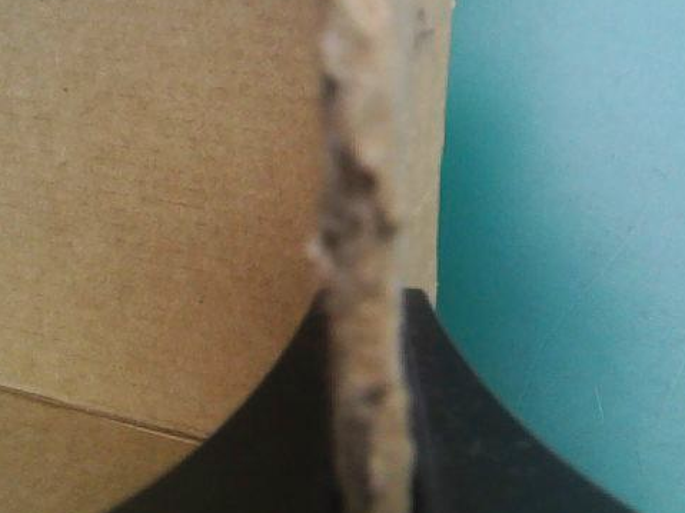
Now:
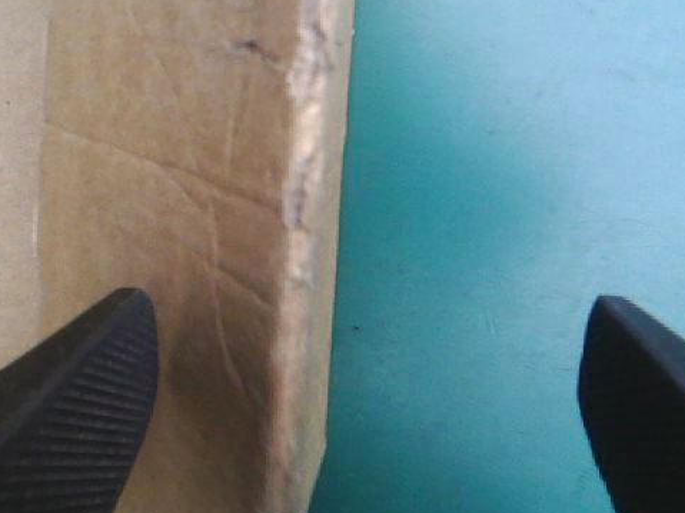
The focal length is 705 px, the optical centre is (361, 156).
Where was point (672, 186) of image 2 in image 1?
out of view
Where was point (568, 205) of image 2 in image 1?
[654, 312]
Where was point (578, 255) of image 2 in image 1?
[663, 352]
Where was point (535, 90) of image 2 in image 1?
[627, 227]
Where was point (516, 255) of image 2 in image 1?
[615, 348]
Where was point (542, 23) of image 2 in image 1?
[631, 180]
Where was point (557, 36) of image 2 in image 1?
[641, 190]
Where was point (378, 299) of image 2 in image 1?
[509, 375]
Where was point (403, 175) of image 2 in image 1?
[530, 282]
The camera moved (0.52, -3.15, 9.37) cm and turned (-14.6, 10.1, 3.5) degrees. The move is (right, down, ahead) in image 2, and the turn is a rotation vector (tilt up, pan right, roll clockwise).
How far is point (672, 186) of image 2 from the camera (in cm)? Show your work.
Same point in image 1: out of view, so can't triangulate
Depth by eye ≈ 19.5 cm
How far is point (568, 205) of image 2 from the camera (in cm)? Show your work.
Same point in image 1: (654, 312)
Lens distortion: small
Without the rotation = (654, 312) rotated by (14.6, -10.1, -3.5) degrees = (515, 113)
Parallax in y = 113 - 205 = -92 px
Pixels from centre = 113 - 156 = -43 px
Depth = (focal length · move down - pixels from centre · move ahead) / parallax = (705 · (-3.15) - (-43) · 9.37) / (-92) = (-2220.75 - (-402.91)) / (-92) = -1817.84 / (-92) = 19.8 cm
